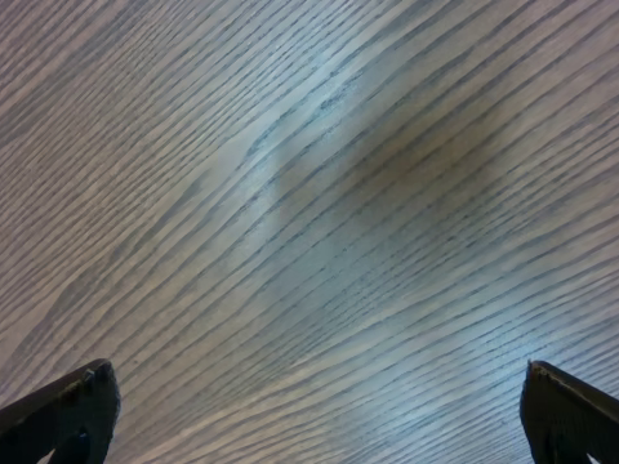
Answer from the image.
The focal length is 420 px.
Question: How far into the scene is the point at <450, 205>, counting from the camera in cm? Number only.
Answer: 21.3

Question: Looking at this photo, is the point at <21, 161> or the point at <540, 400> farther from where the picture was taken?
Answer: point at <21, 161>

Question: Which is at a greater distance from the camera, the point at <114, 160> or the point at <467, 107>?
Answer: point at <114, 160>

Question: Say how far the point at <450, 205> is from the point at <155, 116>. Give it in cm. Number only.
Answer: 16.1

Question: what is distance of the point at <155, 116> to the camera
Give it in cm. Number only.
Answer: 22.1

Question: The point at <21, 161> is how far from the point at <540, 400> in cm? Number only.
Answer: 27.3

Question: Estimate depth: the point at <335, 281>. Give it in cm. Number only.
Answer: 23.4

